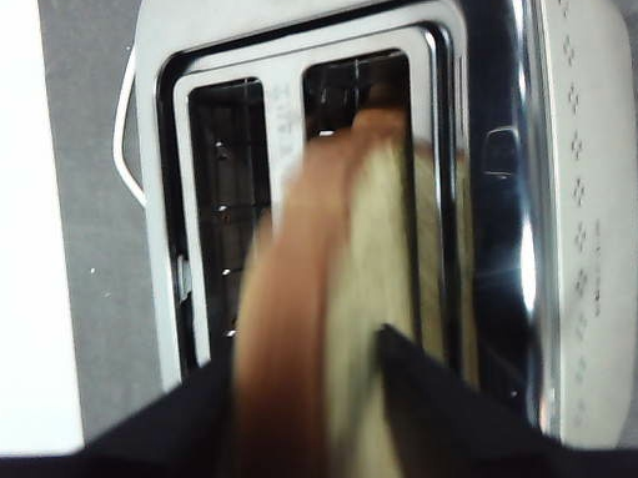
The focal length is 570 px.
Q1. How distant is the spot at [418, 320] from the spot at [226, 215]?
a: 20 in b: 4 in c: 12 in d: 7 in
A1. b

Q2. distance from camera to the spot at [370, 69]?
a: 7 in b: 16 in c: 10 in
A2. a

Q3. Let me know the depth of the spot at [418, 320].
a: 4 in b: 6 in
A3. b

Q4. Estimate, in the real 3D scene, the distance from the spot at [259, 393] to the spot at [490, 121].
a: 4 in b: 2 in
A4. a

